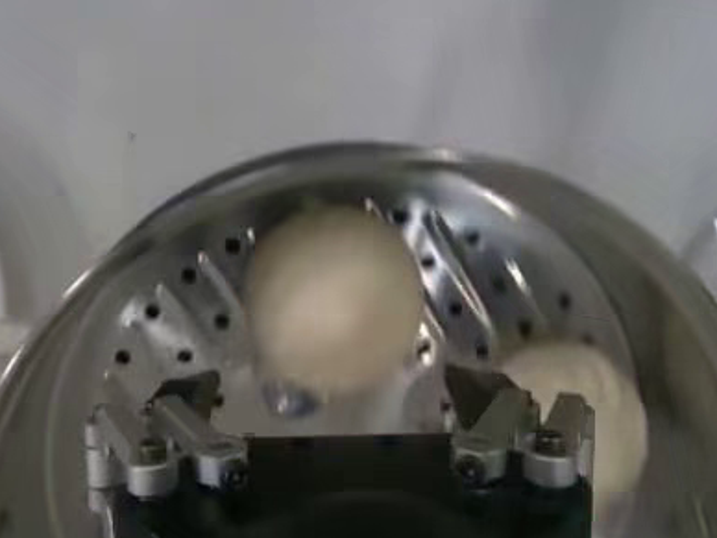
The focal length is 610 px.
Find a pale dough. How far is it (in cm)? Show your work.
Location: (333, 291)
Opposite edges: (334, 207), (334, 392)
Size in pixels = 392 − 207 = 185 px
True size ≈ 7.2 cm
Depth = focal length × true size ÷ size in pixels = 610 × 7.2 ÷ 185 = 23.7 cm
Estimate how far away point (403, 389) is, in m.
0.28
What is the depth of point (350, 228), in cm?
23.4
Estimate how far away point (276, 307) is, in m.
0.22
